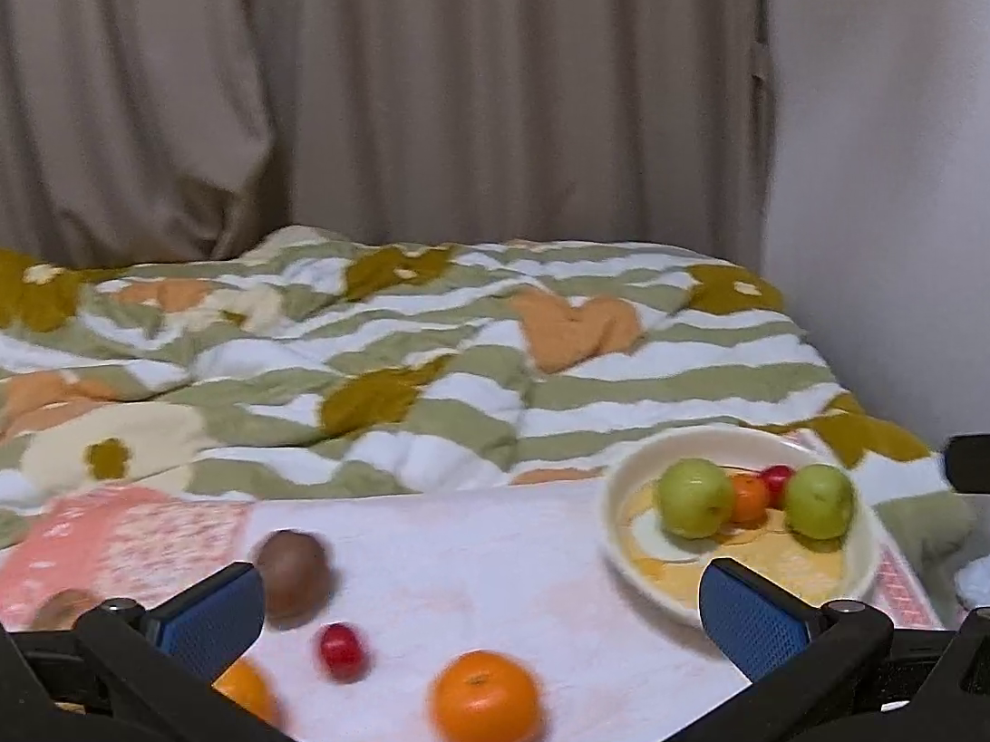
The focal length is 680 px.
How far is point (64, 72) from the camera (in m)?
1.130
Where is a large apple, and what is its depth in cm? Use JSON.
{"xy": [691, 496], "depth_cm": 42.6}
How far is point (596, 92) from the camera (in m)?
1.375
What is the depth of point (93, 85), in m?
1.155
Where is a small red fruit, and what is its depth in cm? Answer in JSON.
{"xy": [344, 655], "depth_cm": 36.3}
